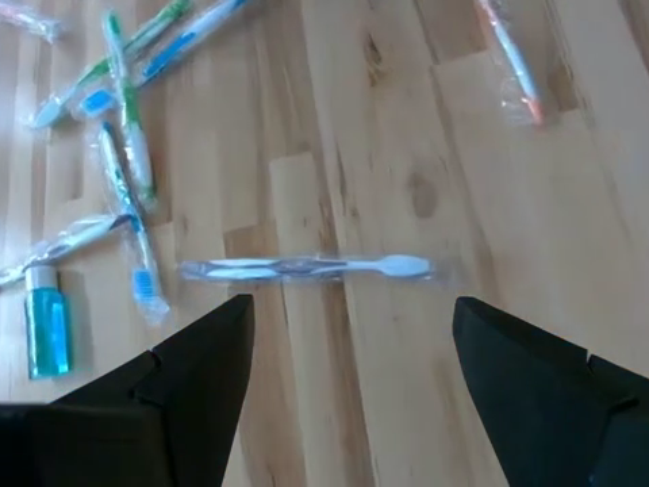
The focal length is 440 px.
> Which is at a greater distance from the camera, the point at (454, 371) or the point at (175, 125)?
The point at (175, 125)
> How far back from the lens is the wrapped toothbrush seen at (308, 271)? Report lengths in centimetres.
31.1 cm
> Please tell me the depth of the point at (221, 267) as seen from the camera. Report lengths in centimetres.
32.9 cm
> Along the viewing direction, how far away is the point at (72, 168)? Report lengths in centimetres.
39.9 cm
> How far from the camera would you say the point at (126, 66) is? Report lengths in centimetres.
39.5 cm
> Which one is closer to the lens, the point at (98, 112) or the point at (340, 295), in this image?
The point at (340, 295)
